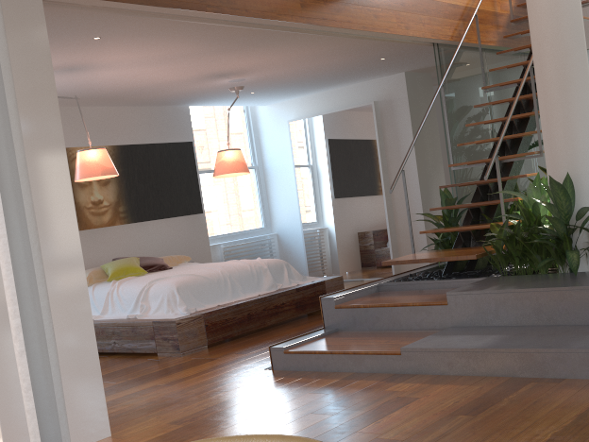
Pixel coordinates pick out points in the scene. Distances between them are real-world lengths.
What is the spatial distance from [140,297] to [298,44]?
251cm

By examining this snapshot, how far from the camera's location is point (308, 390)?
4688 mm

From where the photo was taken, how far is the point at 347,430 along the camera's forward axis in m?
3.79

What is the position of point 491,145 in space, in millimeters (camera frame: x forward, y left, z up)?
(8178, -1911, 726)

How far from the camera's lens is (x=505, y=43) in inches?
328

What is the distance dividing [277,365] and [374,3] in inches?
117

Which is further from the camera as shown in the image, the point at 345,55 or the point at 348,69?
the point at 348,69

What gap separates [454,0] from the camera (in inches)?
299

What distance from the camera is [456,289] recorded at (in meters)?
5.29

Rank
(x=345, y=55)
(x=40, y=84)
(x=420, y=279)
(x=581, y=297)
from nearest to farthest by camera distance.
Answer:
1. (x=40, y=84)
2. (x=581, y=297)
3. (x=420, y=279)
4. (x=345, y=55)

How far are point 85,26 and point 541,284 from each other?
3.25 meters

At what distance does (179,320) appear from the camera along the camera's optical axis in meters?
6.44

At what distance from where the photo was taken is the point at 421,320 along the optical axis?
5.35 m

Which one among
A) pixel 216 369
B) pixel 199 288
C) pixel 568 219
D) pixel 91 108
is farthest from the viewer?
pixel 91 108

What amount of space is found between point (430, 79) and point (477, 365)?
6195mm

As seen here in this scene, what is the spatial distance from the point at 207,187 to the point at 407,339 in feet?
18.6

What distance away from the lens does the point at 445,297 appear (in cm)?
544

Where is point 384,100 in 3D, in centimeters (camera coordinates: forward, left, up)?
(987, -105, 140)

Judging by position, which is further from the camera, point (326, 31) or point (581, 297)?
point (326, 31)

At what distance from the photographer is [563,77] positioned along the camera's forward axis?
5.28 meters

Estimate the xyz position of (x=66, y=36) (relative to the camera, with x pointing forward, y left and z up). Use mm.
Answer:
(5554, 1499, 1211)

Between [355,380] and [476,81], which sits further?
[476,81]

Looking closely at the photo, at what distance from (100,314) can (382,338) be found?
10.1ft
